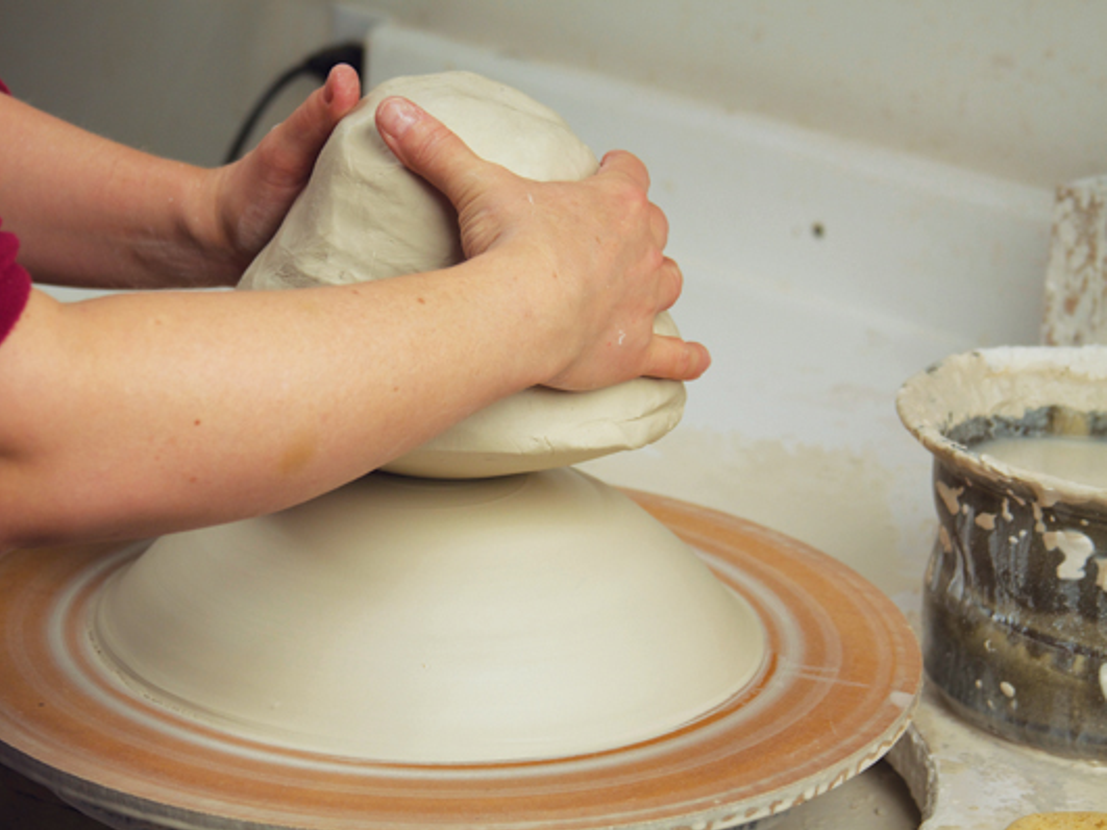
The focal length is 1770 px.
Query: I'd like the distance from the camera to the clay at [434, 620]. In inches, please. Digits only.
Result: 34.1
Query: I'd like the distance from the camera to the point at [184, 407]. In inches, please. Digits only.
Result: 28.9
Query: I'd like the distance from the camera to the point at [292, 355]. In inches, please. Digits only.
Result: 29.5
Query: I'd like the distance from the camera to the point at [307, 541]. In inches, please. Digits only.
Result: 35.3
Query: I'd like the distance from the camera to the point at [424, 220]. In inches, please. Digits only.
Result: 34.1
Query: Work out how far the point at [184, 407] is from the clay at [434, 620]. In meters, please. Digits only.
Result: 0.195
